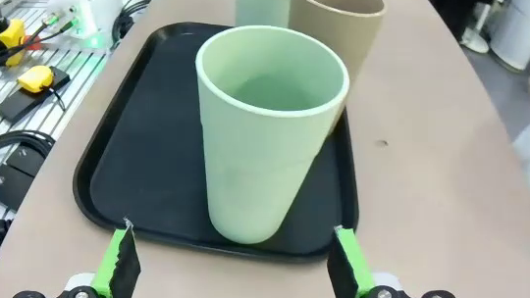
Which direction, right or left, gets the mint cup seen at column 273, row 84 over to the tray seen at column 139, row 173? left
Which side of the tray seen at column 139, row 173 is the tan cup seen at column 346, row 14 on in the image, left or right? right
Is the mint cup seen at column 273, row 84 wider than what fits between fingers that open to 40 millimetres? True or false? true
To place the mint cup seen at column 273, row 84 at the tan cup seen at column 346, row 14, would a person move it down or up in the picture? up
is the mint cup seen at column 273, row 84 down or up from the tray seen at column 139, row 173 in the frame up
